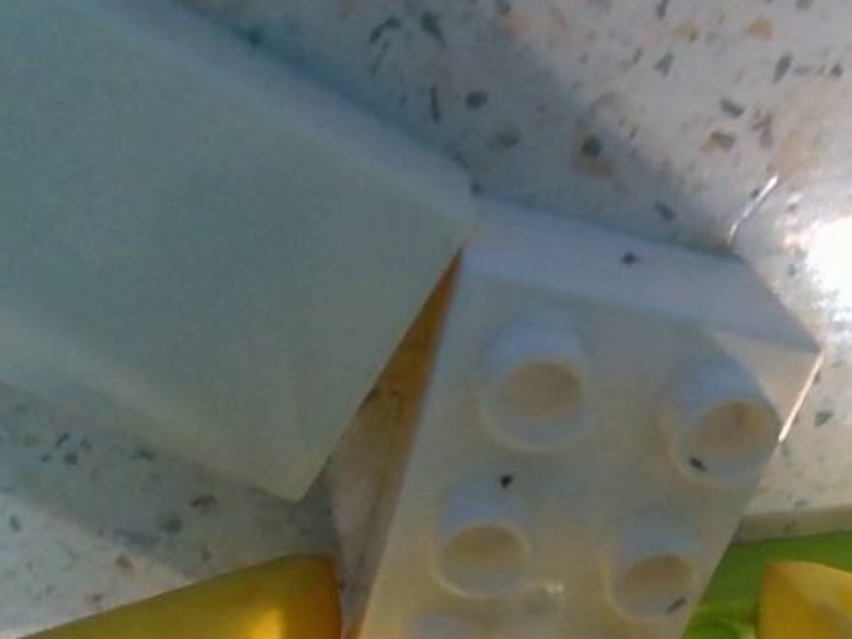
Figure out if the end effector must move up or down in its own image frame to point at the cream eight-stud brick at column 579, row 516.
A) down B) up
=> B)
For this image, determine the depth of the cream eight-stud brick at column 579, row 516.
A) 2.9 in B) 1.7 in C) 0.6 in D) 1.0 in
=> A)
